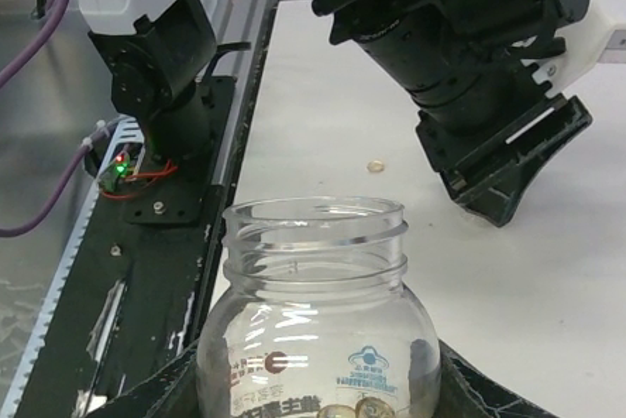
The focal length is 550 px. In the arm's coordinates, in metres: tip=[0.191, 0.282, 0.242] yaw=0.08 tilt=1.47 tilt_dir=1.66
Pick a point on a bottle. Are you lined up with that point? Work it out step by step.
Bottle: pixel (319, 349)
Going straight down, the gripper lands at: (322, 343)
Offset right in the image: about 0.003 m
Offset up in the image: about -0.024 m
Image right, in the arm's axes = (cos(yaw), sin(yaw)) = (cos(0.08), sin(0.08)) = (0.997, 0.080)
Image up, in the arm's axes = (-sin(yaw), cos(yaw)) = (-0.080, 0.997)
Move = offset right * image right + offset up * image up = 0.003 * (0.997, 0.080) + (-0.024) * (-0.080, 0.997) = (0.005, -0.024) m
Target = tip + move = (0.191, 0.282) + (0.005, -0.024) = (0.196, 0.258) m
Length of the move = sqrt(0.005^2 + (-0.024)^2) = 0.025 m
Lined up (within 0.02 m)? 0.025 >= 0.02, so no
